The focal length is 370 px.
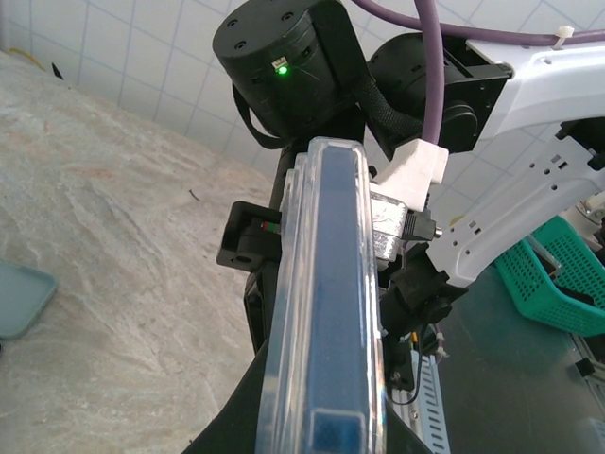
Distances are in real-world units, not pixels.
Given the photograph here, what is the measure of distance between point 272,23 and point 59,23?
650mm

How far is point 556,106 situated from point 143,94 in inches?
26.31

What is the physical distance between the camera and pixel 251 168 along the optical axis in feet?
2.265

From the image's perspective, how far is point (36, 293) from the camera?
0.370 metres

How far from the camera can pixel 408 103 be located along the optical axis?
221 millimetres

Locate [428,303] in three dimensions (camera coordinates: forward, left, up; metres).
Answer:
(0.470, -0.162, -0.094)

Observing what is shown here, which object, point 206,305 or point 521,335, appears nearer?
point 206,305

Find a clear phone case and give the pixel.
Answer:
(326, 284)

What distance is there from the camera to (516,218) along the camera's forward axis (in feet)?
1.322

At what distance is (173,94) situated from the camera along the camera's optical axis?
2.271 feet

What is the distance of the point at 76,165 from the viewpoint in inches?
19.98

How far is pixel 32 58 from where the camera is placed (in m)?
0.668

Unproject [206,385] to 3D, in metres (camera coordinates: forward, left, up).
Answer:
(0.385, 0.099, -0.163)

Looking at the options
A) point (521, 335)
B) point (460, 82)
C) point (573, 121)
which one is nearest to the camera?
point (460, 82)

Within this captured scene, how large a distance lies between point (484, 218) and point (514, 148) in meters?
0.365

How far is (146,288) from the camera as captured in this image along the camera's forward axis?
0.429m

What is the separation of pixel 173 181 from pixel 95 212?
0.133 metres

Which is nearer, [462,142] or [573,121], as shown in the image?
[462,142]
